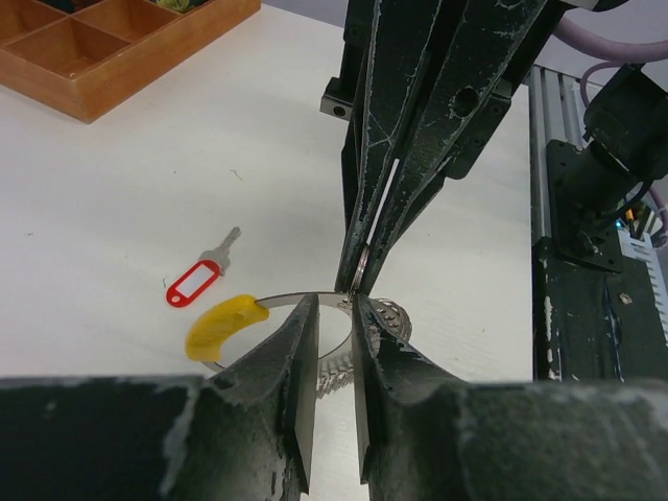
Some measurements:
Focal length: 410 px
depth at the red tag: 31.9 cm
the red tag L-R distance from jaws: left by 12.0 cm
